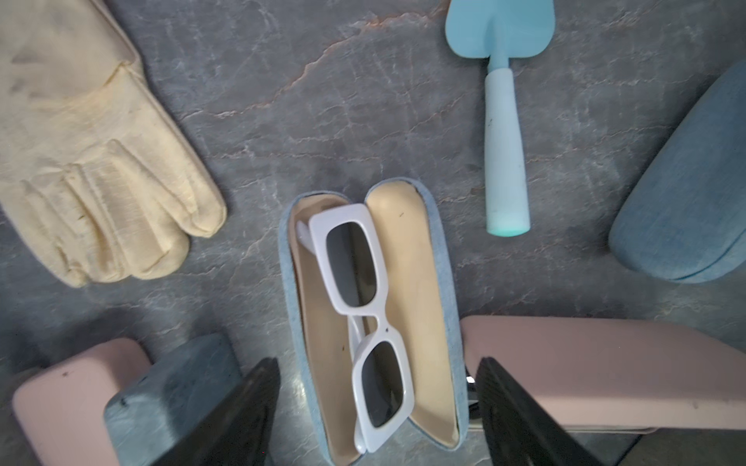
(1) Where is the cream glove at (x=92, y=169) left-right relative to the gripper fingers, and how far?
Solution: It comes to 196mm left.
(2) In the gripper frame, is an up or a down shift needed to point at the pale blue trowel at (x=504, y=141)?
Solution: Move the gripper up.
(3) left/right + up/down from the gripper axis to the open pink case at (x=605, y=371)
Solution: Move the gripper 115mm right and 31mm down.
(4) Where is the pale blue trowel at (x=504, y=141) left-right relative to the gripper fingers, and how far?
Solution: It comes to 82mm right.
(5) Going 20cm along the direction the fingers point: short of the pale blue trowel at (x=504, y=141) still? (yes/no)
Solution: No.
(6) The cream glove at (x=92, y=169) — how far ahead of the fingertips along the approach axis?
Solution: 113mm along the approach axis.
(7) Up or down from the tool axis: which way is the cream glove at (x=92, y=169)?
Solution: Move up.
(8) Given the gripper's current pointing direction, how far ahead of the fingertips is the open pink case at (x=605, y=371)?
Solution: Approximately 25mm.
